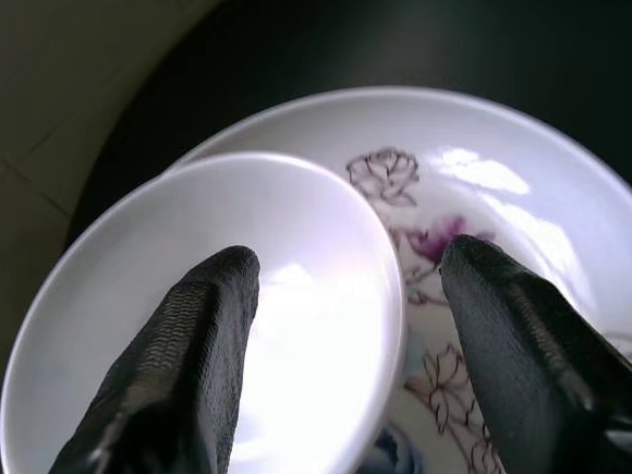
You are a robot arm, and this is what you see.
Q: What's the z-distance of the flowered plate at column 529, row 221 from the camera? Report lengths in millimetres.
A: The image puts the flowered plate at column 529, row 221 at a depth of 156 mm.
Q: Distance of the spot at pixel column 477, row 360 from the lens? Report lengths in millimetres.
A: From where the picture was taken, the spot at pixel column 477, row 360 is about 85 mm away.
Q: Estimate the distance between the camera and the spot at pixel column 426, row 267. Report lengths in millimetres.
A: The depth of the spot at pixel column 426, row 267 is 156 mm.
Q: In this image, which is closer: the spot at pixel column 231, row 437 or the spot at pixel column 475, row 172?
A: Of the spot at pixel column 231, row 437 and the spot at pixel column 475, row 172, nearest the camera position is the spot at pixel column 231, row 437.
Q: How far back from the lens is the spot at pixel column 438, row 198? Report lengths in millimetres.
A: From the lens, the spot at pixel column 438, row 198 is about 170 mm away.
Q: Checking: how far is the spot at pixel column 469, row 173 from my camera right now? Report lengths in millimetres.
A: From where the picture was taken, the spot at pixel column 469, row 173 is about 168 mm away.
